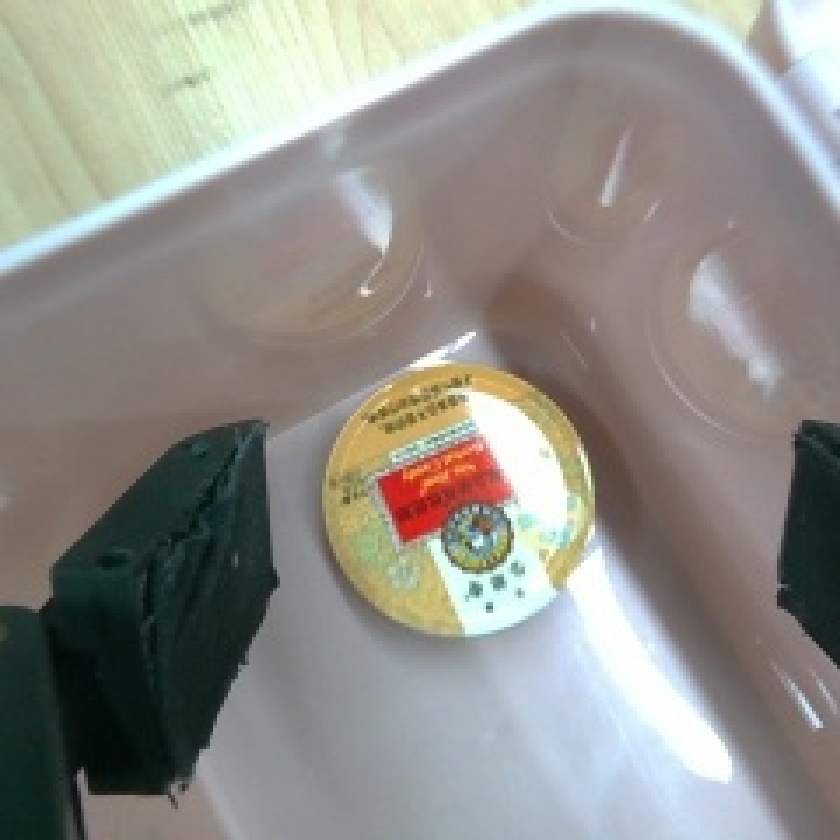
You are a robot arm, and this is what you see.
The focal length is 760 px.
Question: Can I get the width of the round herbal candy tin in millimeters? Number only.
Answer: 68

Question: Please report the distance between the lens and the round herbal candy tin. In millimeters, please. Number only.
Answer: 193

